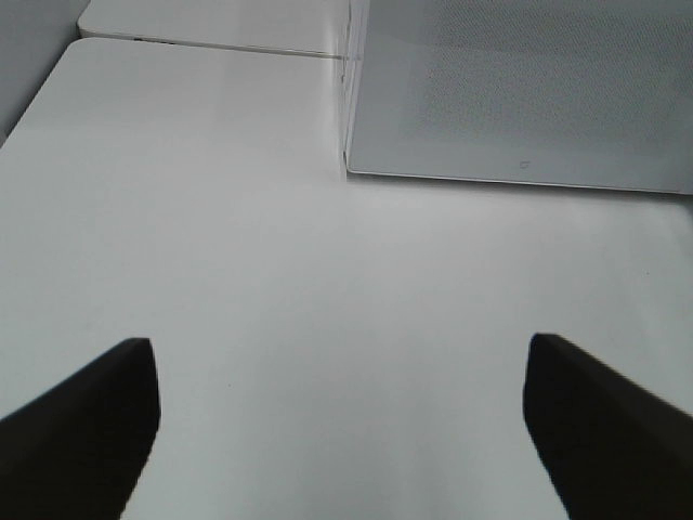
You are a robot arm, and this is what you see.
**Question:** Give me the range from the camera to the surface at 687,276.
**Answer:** ~0.451 metres

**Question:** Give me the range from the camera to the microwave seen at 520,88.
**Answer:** ~0.419 metres

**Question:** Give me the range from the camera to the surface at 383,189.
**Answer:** ~0.499 metres

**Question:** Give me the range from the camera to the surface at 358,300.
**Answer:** ~0.416 metres

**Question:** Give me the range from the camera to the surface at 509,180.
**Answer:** ~0.495 metres

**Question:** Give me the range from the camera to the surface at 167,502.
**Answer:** ~0.312 metres

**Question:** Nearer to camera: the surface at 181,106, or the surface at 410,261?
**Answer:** The surface at 410,261

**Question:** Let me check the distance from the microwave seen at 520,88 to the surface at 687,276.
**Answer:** ~0.214 metres

